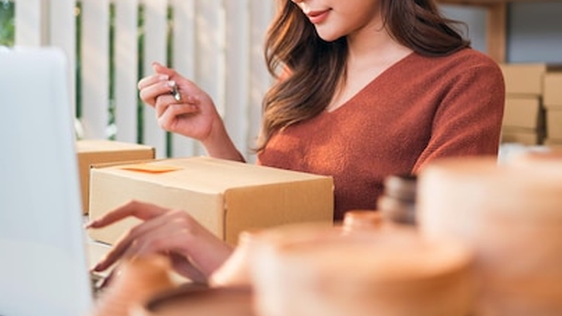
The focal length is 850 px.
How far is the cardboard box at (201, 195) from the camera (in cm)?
108.7
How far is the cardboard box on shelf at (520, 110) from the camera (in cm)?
261.9
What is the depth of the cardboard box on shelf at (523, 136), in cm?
263.7
